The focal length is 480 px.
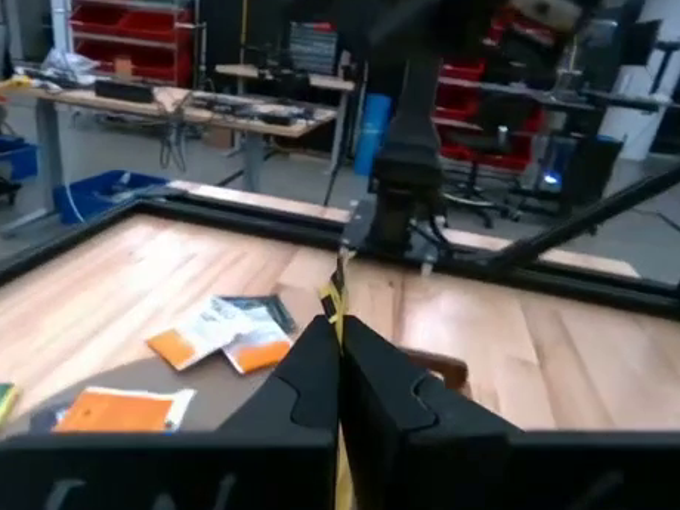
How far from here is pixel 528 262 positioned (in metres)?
0.65

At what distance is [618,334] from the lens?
0.56 meters

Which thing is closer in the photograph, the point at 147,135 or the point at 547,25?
the point at 547,25

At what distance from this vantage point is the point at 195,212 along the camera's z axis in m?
0.67

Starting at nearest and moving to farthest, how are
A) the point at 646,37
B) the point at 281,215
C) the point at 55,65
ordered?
the point at 281,215 < the point at 55,65 < the point at 646,37

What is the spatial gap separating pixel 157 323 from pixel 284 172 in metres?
3.63

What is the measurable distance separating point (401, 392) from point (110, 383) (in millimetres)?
346

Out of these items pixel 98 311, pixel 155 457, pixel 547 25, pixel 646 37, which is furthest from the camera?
pixel 646 37

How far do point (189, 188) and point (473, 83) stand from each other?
12.009ft

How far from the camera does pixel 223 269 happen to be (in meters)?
0.56

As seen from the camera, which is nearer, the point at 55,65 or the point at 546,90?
the point at 55,65

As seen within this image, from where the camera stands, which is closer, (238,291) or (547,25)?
(547,25)

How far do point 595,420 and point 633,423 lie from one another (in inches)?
1.30

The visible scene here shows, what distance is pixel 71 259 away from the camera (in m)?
0.52

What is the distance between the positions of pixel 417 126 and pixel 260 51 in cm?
409.0

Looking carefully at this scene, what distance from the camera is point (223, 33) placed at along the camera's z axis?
428.1cm

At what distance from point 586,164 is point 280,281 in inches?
146.25

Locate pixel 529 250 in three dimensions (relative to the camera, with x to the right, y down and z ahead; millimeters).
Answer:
(229, -5, 608)

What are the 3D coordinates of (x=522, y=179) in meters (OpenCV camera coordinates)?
(1.422, -0.593, 3.921)

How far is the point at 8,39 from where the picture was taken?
2065 mm

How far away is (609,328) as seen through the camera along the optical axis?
0.56 meters

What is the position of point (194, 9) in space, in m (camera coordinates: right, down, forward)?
(-1.350, -2.267, 4.293)

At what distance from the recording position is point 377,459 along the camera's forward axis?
0.07 m
